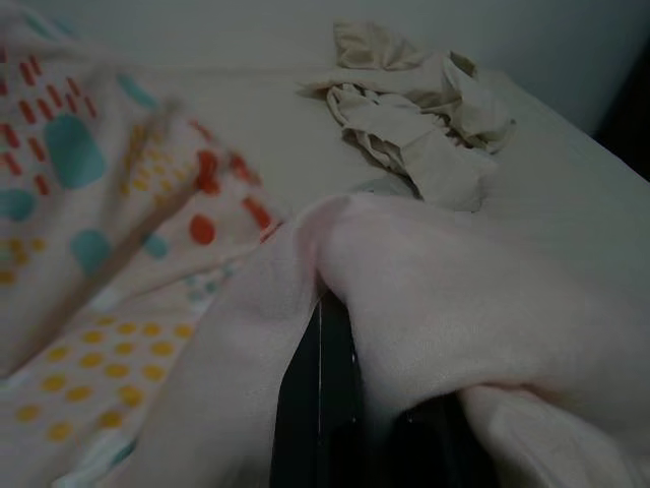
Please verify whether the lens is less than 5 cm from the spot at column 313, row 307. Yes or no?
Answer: No
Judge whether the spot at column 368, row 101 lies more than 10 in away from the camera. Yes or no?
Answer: Yes
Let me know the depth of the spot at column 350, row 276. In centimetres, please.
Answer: Close to 9.5 cm.
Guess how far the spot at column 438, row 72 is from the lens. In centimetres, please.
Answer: It's 91.7 cm away.
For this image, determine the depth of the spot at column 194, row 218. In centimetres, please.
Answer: Looks like 23.5 cm.
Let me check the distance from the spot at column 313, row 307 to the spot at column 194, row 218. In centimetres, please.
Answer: Estimated: 15.1 cm.
